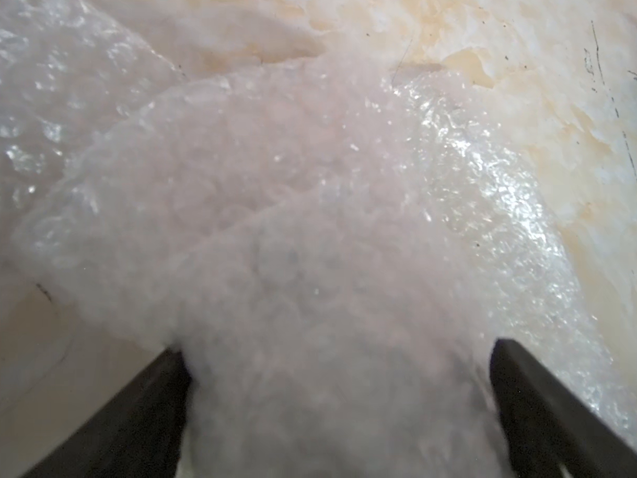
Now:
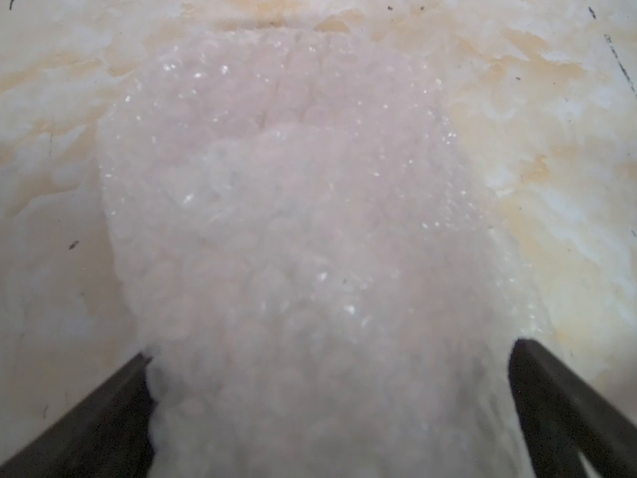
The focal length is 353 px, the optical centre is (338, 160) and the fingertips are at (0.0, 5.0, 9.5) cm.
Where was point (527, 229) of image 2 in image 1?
[579, 252]
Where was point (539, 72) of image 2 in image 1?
[588, 143]
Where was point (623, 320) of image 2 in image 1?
[626, 330]
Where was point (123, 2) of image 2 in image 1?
out of view
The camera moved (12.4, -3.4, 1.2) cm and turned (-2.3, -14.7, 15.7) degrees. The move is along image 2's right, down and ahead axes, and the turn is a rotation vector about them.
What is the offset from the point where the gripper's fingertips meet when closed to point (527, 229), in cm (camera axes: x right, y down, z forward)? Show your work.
Match in image 1: (579, 252)
Lens distortion: small
Corrected for the turn = (579, 252) rotated by (2.3, 14.7, -15.7) degrees = (761, 159)
Disparity in x = 761 - 527 = 234 px
Pixels from centre = 761 - 338 = 423 px
Depth = (focal length * move right - pixels from centre * move ahead) / disparity = (353 * 12.4 - 423 * 1.2) / 234 = (4377.2 - 507.6) / 234 = 3869.6 / 234 = 16.5 cm
Right of the camera ≈ 8.8 cm
Down from the camera ≈ 3.0 cm
Offset = (right, down, depth) - fingertips = (8.8, 3.0, 16.5) - (0.0, 5.0, 9.5) = (8.8, -2.0, 7.0) cm
If I closed now, would that point be between the fingertips? no
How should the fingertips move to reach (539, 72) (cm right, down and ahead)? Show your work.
Match in image 1: (588, 143)
Lens distortion: small
Corrected for the turn = (588, 143) rotated by (2.3, 14.7, -15.7) degrees = (738, 22)
Disparity in x = 738 - 539 = 199 px
Pixels from centre = 738 - 338 = 400 px
Depth = (focal length * move right - pixels from centre * move ahead) / disparity = (353 * 12.4 - 400 * 1.2) / 199 = (4377.2 - 480) / 199 = 3897.2 / 199 = 19.6 cm
Right of the camera ≈ 11.2 cm
Down from the camera ≈ -4.6 cm
Offset = (right, down, depth) - fingertips = (11.2, -4.6, 19.6) - (0.0, 5.0, 9.5) = (11.2, -9.6, 10.1) cm
If I closed now, would that point be between the fingertips? no
